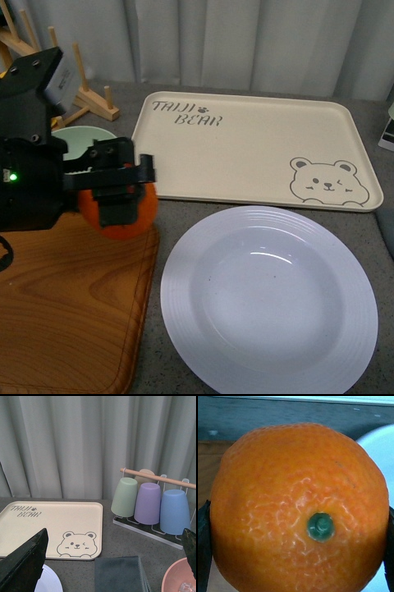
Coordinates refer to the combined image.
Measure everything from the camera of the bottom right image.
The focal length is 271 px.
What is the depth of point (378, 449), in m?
0.228
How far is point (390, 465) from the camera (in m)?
0.237
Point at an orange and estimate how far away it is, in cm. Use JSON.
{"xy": [299, 516], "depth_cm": 7.9}
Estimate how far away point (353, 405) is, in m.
0.264
